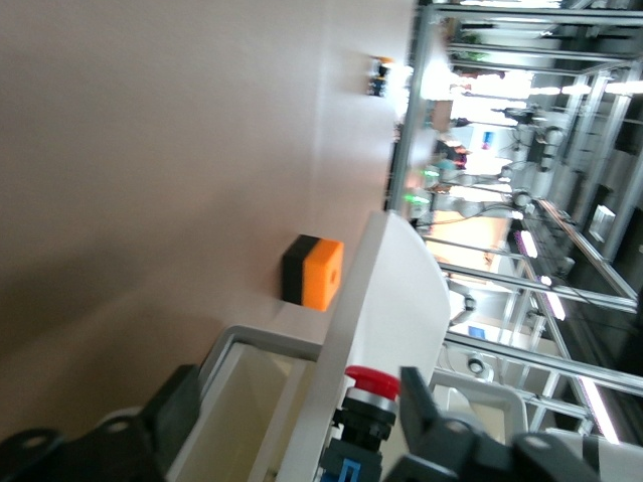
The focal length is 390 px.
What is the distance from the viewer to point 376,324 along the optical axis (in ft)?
0.904

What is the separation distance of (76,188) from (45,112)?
0.131 ft

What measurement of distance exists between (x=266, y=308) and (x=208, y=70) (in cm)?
30.3

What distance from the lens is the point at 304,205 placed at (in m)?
0.570

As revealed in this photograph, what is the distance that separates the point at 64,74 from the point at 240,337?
27.8cm

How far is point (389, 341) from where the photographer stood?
0.289m

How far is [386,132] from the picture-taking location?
1.131 m

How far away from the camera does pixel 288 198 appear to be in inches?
19.79

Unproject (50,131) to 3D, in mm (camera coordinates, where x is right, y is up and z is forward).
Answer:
(-129, 52, 186)

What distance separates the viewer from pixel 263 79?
0.375 m

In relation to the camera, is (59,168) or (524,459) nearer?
(524,459)

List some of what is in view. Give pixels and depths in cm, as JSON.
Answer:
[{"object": "button", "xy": [371, 387], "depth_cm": 19.6}]

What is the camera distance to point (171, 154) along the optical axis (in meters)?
0.272

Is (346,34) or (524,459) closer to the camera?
(524,459)

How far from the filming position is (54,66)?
0.182m

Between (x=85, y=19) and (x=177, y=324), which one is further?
(x=177, y=324)

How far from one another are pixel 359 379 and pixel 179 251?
17.9cm

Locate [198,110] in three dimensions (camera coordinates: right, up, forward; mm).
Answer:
(-91, 97, 291)
